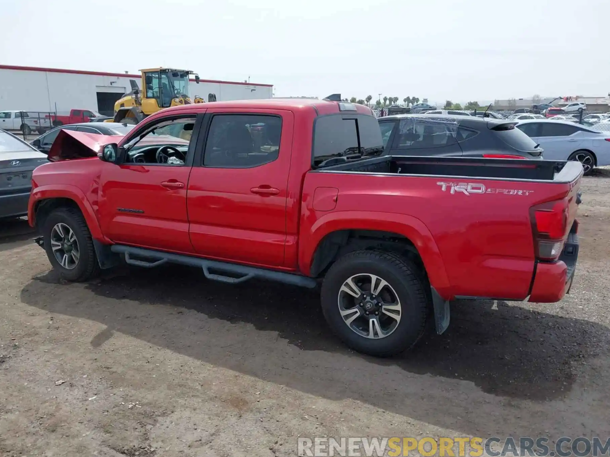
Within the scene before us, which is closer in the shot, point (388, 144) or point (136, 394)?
point (136, 394)

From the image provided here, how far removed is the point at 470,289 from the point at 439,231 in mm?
467

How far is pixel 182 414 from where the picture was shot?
3.39m

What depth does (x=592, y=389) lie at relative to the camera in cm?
364

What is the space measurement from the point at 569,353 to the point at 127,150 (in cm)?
447

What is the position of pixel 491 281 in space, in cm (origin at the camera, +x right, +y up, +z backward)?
(129, -37, -356)

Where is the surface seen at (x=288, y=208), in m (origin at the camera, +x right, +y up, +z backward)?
(-0.14, 0.17, -4.25)

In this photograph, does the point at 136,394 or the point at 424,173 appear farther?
the point at 424,173

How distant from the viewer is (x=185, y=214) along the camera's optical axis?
485 centimetres

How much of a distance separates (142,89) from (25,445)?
76.8 ft

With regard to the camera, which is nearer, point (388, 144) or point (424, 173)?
point (424, 173)

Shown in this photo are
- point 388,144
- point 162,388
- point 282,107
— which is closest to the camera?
point 162,388

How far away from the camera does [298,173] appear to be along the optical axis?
4230 mm

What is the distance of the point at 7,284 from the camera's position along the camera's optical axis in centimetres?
593

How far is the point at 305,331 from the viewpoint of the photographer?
15.3 feet

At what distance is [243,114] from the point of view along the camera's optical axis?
4657 millimetres

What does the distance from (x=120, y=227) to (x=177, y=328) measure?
133 centimetres

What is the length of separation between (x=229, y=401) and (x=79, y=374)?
48.8 inches

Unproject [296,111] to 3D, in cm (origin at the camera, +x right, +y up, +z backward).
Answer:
(-8, 99, -436)

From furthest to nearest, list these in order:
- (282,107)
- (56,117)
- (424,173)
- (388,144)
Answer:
(56,117), (388,144), (424,173), (282,107)

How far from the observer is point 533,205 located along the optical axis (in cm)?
336

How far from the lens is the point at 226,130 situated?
4.72 m

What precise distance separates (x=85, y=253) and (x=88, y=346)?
1.60 metres
